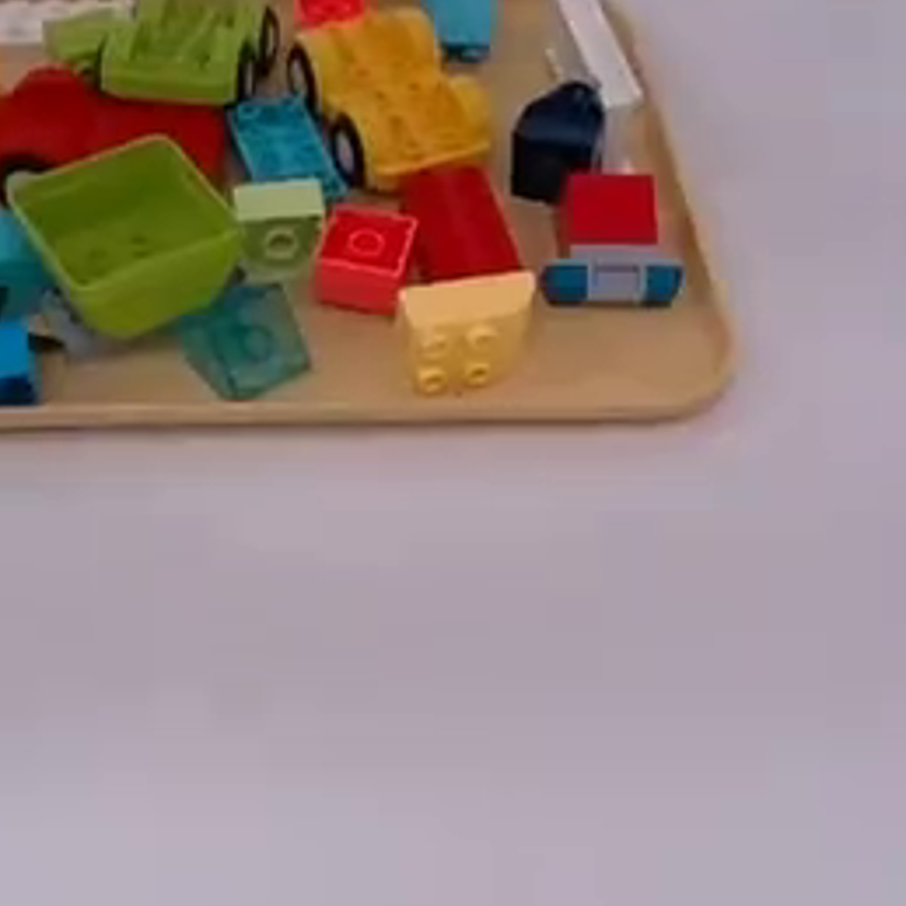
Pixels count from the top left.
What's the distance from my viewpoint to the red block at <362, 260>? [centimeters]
The camera is 49.3 centimeters from the red block at <362, 260>.
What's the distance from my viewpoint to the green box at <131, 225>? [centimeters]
The camera is 50.1 centimeters from the green box at <131, 225>.
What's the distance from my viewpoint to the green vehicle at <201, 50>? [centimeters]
The camera is 55.9 centimeters from the green vehicle at <201, 50>.
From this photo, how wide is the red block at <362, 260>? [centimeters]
The red block at <362, 260>: about 3.2 centimeters.
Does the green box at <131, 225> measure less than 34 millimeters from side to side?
no
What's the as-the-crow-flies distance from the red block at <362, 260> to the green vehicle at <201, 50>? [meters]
Around 0.129 meters.
